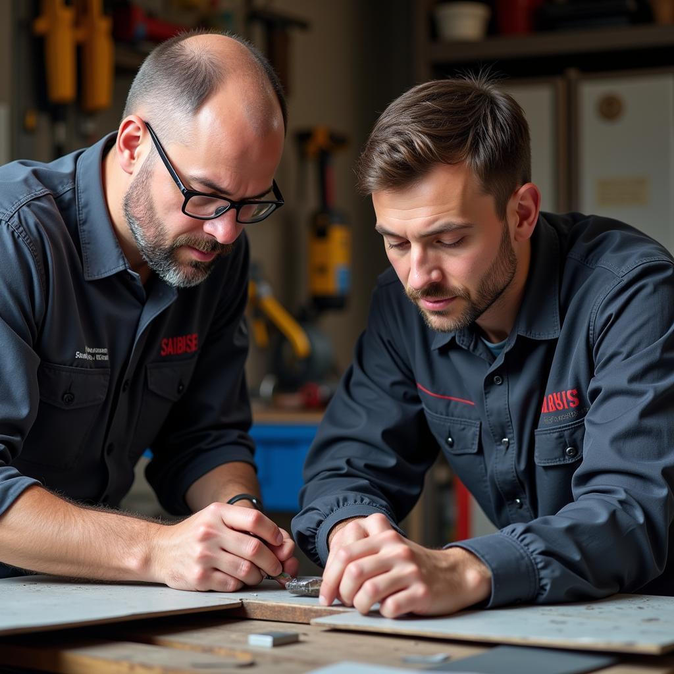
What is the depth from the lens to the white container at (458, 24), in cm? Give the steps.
Edge pixels: (433, 15), (490, 15)
Actual span across the line of sight ≈ 22.3 cm
Apparent span = 490 - 433 = 57 px
Focal length ≈ 1000 px
Distance = focal length * actual span / apparent span = 1000 * 22.3 / 57 = 391.2 cm
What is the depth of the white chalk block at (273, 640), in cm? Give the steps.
Edge pixels: (247, 642), (299, 637)
Actual span across the line of sight ≈ 5.4 cm
Apparent span = sqrt((299 - 247)^2 + (642 - 637)^2) = 52 px
Distance = focal length * actual span / apparent span = 1000 * 5.4 / 52 = 103.8 cm
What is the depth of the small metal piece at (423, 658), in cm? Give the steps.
Edge pixels: (402, 661), (450, 657)
Actual span across the line of sight ≈ 4.6 cm
Apparent span = sqrt((450 - 402)^2 + (661 - 657)^2) = 48 px
Distance = focal length * actual span / apparent span = 1000 * 4.6 / 48 = 95.8 cm
